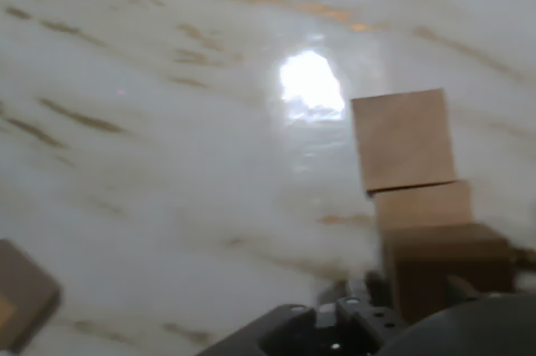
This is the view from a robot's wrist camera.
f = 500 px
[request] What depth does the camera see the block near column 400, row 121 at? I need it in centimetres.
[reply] 31.0 cm
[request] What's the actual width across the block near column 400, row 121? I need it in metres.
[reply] 0.056 m
